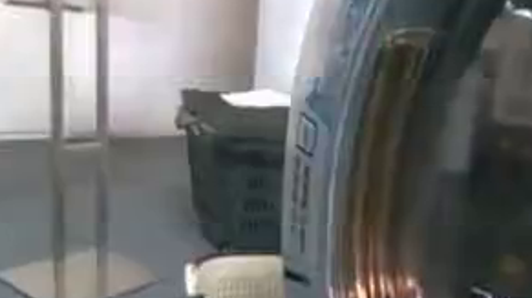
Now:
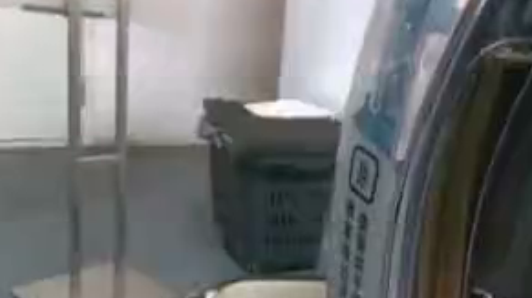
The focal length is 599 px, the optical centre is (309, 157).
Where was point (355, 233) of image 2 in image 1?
[292, 179]
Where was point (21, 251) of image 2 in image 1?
[6, 238]
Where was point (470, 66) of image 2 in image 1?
[367, 49]
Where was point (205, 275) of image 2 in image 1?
[186, 257]
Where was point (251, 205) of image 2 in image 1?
[228, 190]
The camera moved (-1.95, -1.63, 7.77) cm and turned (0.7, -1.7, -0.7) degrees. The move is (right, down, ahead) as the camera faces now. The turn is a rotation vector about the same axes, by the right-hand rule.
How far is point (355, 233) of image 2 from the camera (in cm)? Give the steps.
Match in image 1: (292, 179)
Lens distortion: small
Corrected for the turn = (292, 179) rotated by (-0.7, 1.7, 0.7) degrees = (309, 186)
Shift in y = 186 − 233 = -47 px
Pixels from centre = 186 − 157 = 29 px
Depth = (focal length × move down − pixels from centre × move ahead) ÷ shift = (599 × (-1.63) − 29 × 7.77) ÷ (-47) = (-976.37 − 225.33) ÷ (-47) = -1201.7 ÷ (-47) = 25.6 cm
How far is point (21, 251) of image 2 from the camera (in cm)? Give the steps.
Match in image 1: (6, 238)
Lens distortion: small
Corrected for the turn = (6, 238) rotated by (-0.7, 1.7, 0.7) degrees = (27, 241)
Shift in y = 241 − 251 = -10 px
Pixels from centre = 241 − 157 = 84 px
Depth = (focal length × move down − pixels from centre × move ahead) ÷ shift = (599 × (-1.63) − 84 × 7.77) ÷ (-10) = (-976.37 − 652.68) ÷ (-10) = -1629.05 ÷ (-10) = 162.9 cm
